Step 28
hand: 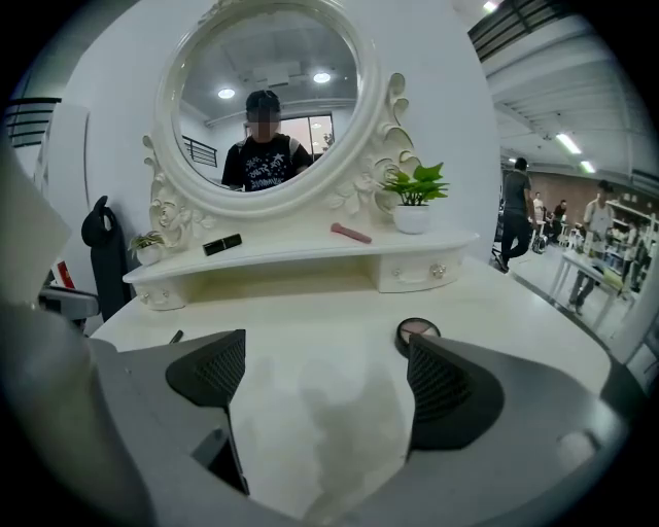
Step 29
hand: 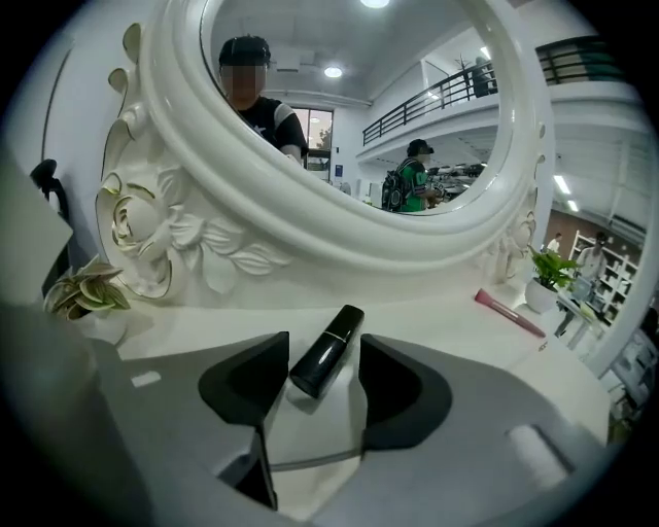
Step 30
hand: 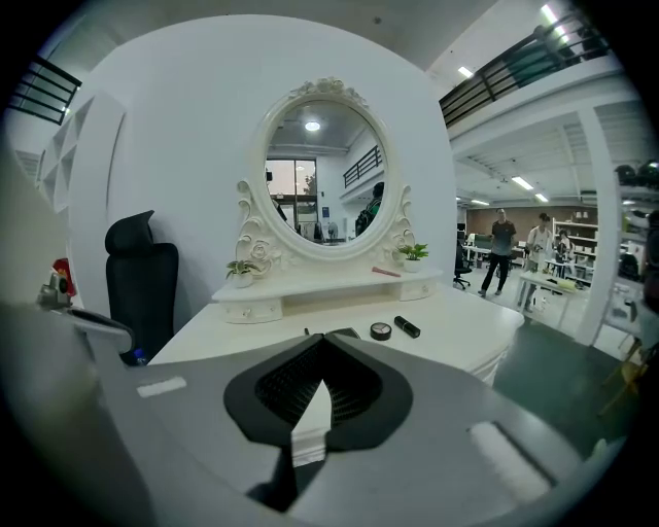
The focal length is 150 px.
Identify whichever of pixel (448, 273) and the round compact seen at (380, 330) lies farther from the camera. Seen from the camera, of pixel (448, 273) and the round compact seen at (380, 330) the further one is pixel (448, 273).
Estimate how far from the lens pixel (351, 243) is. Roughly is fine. Pixel (351, 243) is at a depth of 53 cm.
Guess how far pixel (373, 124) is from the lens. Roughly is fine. The depth of pixel (373, 124) is 48 cm.
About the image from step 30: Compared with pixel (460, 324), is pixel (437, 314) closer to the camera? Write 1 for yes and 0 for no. 0
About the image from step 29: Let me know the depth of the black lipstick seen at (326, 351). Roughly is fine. The black lipstick seen at (326, 351) has a depth from the camera of 10 cm.
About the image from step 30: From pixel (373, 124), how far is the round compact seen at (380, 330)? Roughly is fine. The segment joining pixel (373, 124) and the round compact seen at (380, 330) has a length of 70 cm.
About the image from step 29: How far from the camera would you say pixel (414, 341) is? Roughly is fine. The z-distance from the camera to pixel (414, 341) is 13 cm.
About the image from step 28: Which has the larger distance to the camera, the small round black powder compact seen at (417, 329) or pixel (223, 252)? Between pixel (223, 252) and the small round black powder compact seen at (417, 329), the one that lies farther from the camera is pixel (223, 252).
